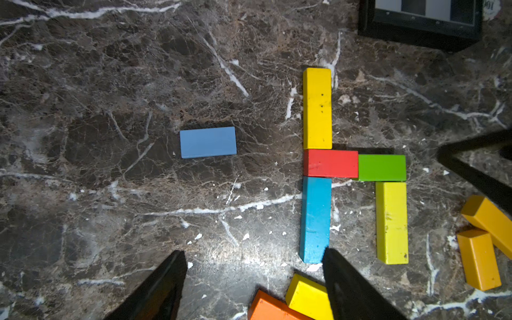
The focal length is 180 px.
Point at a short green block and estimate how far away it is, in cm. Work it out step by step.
Position in the image: (379, 167)
Edges: (358, 167), (406, 168)
Span in pixels = sqrt((406 - 358)**2 + (168 - 167)**2) = 48 px
Actual span ~ 5.8 cm
Depth = focal length * actual span / span in pixels = 180 * 5.8 / 48 = 21.8 cm
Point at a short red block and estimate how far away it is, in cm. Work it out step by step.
Position in the image: (326, 163)
Edges: (304, 162), (358, 164)
Span in pixels = sqrt((358 - 304)**2 + (164 - 162)**2) = 54 px
Actual span ~ 6.3 cm
Depth = focal length * actual span / span in pixels = 180 * 6.3 / 54 = 21.0 cm
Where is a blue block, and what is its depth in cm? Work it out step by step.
Position in the image: (214, 141)
Edges: (180, 144), (235, 140)
Span in pixels = sqrt((235 - 180)**2 + (144 - 140)**2) = 55 px
Actual span ~ 6.0 cm
Depth = focal length * actual span / span in pixels = 180 * 6.0 / 55 = 19.6 cm
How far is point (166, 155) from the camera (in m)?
0.207
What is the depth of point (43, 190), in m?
0.195
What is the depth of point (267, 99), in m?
0.220
